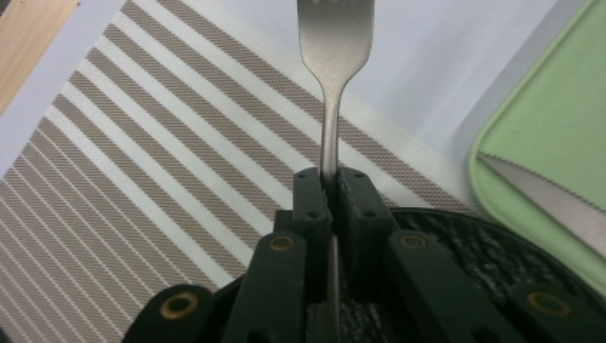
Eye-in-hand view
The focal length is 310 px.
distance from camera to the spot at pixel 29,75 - 258 millimetres.
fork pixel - 332,49
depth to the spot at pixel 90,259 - 229 millimetres.
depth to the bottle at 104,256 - Not in view.
